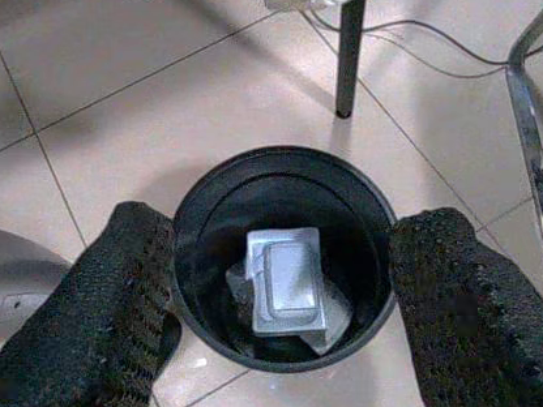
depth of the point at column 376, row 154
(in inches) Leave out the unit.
33.6

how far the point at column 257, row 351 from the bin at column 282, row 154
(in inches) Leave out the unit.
11.3

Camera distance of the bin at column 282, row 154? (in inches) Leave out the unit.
23.7

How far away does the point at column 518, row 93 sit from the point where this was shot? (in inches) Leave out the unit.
34.4

